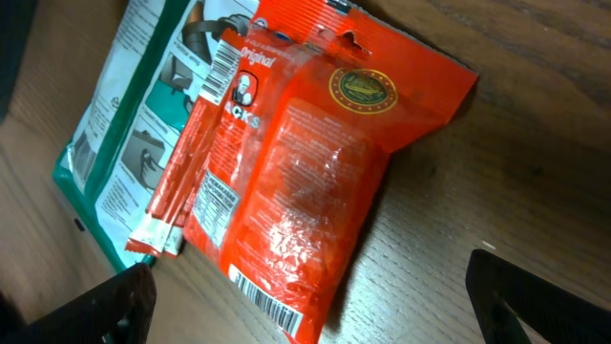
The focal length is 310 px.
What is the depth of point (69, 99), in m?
0.284
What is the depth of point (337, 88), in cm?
12.9
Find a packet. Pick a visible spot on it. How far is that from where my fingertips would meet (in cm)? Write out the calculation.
Where the fingertips would meet: pixel (302, 284), depth ≈ 9.5 cm
Packet: pixel (331, 108), depth ≈ 12.5 cm
Forward = object depth - fingertip depth = 12.5 - 9.5 = 3.0 cm
Right of the fingertips ≈ 1.2 cm
Down from the fingertips ≈ -6.0 cm
Straight-line distance = √(forward² + right² + down²) = √(3.0² + 1.2² + (-6.0)²) = 6.8 cm
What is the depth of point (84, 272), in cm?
27.2
